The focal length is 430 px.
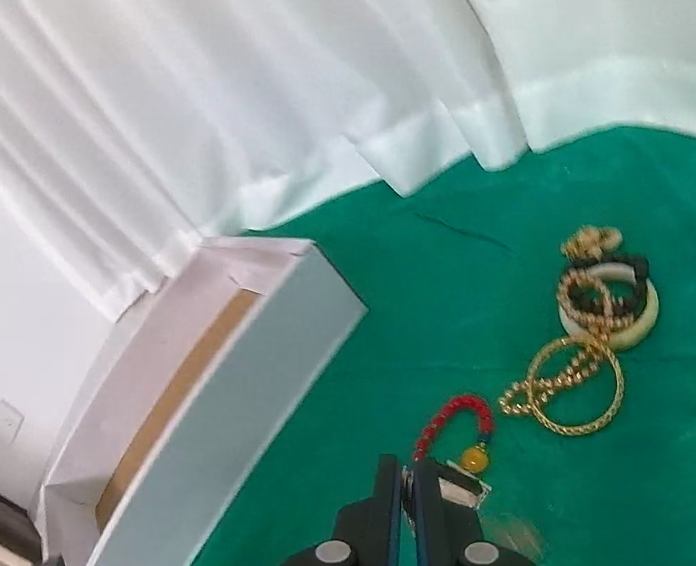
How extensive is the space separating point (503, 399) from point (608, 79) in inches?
15.34

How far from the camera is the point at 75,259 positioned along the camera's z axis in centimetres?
105.5

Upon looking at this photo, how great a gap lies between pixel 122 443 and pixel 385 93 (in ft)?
2.067

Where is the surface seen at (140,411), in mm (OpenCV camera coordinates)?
(-330, 186, 594)

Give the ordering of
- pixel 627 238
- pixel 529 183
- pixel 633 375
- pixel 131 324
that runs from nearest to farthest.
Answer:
pixel 633 375, pixel 627 238, pixel 529 183, pixel 131 324

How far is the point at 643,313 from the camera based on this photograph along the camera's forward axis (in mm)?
249

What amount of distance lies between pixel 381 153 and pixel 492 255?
23.8 centimetres

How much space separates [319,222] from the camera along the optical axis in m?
0.680

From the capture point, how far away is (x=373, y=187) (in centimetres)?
65.3

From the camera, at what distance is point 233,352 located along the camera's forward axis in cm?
36.4

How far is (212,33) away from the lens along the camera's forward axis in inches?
21.40

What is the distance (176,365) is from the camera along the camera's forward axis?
0.629m

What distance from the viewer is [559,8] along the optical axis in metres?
0.354

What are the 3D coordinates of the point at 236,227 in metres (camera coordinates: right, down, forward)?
(-0.223, -0.113, 0.833)

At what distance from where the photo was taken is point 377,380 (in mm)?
374

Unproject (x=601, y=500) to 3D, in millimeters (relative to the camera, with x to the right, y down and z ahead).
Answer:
(144, 122, 191)

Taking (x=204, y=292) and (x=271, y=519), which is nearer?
(x=271, y=519)

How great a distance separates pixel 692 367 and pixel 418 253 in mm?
311

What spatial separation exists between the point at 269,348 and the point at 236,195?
0.490 metres

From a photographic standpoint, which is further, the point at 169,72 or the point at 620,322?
the point at 169,72

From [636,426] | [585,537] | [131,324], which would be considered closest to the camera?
[585,537]

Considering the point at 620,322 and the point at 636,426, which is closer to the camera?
the point at 636,426

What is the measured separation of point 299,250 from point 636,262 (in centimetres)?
29.3
